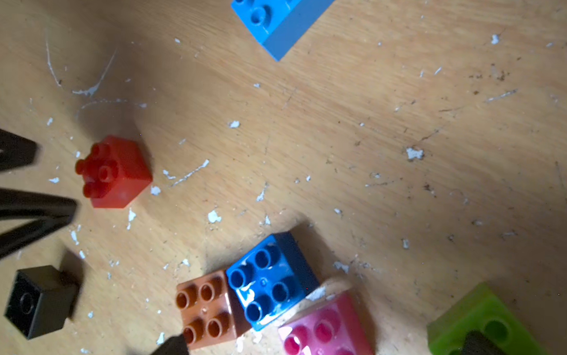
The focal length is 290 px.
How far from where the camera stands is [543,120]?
10.6 centimetres

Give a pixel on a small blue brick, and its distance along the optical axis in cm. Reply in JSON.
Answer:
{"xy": [270, 280], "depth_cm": 13.4}

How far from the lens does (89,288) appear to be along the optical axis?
8.57 inches

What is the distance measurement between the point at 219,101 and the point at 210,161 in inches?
1.37

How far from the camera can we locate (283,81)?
0.16m

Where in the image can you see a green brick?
(488,331)

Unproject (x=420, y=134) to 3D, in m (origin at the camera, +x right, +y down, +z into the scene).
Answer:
(0.065, -0.018, 0.128)

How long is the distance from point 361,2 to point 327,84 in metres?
0.04

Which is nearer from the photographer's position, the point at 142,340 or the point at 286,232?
the point at 286,232

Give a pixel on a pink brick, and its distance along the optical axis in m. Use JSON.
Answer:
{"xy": [325, 345], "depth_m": 0.119}

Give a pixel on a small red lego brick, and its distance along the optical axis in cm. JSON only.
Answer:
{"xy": [113, 171], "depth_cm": 18.6}

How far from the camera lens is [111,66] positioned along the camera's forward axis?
229 millimetres

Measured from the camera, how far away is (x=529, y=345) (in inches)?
3.40

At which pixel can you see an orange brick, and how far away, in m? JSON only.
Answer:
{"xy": [206, 310], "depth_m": 0.148}

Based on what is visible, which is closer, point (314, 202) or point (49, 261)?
point (314, 202)

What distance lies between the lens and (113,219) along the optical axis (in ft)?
0.70

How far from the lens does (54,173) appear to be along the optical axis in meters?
0.25

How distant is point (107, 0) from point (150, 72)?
0.250 feet

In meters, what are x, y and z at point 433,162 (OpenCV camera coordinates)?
(0.069, -0.006, 0.124)

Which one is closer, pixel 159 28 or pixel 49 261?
pixel 159 28

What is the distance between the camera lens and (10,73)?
287 mm

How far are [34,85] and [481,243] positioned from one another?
0.34 meters
